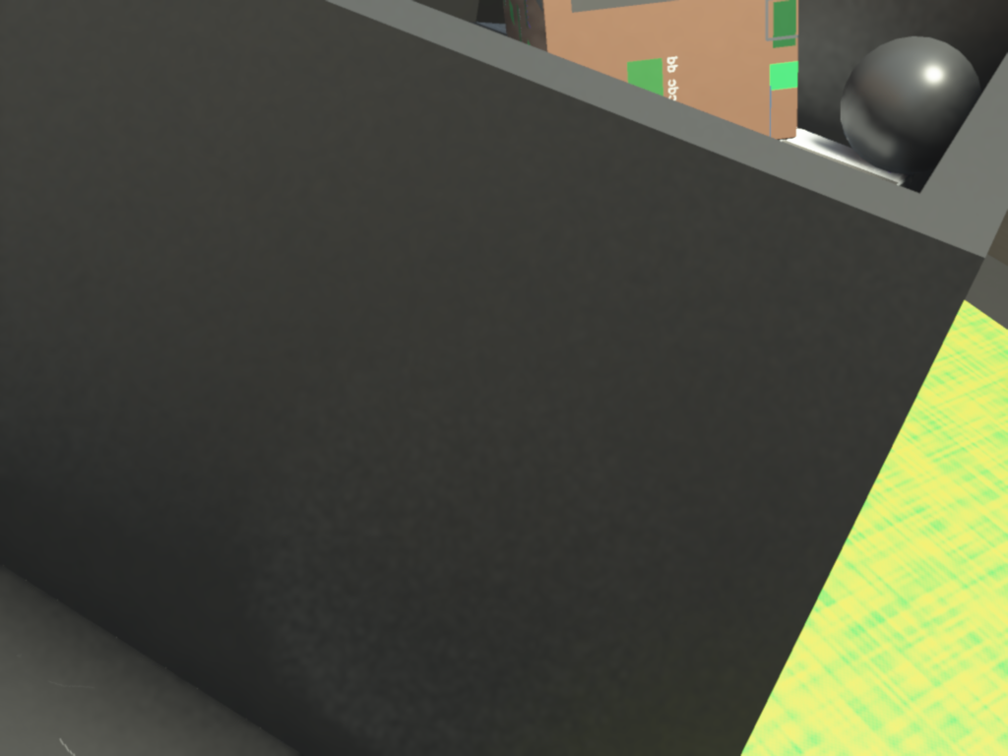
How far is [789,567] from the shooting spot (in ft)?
0.713

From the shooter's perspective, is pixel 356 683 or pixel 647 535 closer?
pixel 647 535

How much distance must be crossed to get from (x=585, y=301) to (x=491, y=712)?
0.121m

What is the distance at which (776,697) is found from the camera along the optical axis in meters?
0.382

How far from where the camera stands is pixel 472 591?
26.6cm

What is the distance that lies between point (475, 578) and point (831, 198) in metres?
0.124

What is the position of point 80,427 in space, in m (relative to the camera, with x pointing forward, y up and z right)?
(0.312, -0.013, -0.113)

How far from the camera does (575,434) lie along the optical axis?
0.746 feet

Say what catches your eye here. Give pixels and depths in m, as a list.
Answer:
- ball (908, 103): 0.473 m

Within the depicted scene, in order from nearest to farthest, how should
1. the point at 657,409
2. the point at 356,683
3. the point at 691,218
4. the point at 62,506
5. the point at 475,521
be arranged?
the point at 691,218, the point at 657,409, the point at 475,521, the point at 356,683, the point at 62,506

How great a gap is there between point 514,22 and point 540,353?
11.37 inches

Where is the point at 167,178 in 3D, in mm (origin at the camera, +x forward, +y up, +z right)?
(249, 42, -71)

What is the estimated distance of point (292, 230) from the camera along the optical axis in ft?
0.782

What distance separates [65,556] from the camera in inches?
13.80

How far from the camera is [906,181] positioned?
20.07 inches

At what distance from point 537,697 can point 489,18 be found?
45.2 centimetres

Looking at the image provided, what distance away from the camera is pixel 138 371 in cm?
28.8

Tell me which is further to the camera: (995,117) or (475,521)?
(475,521)
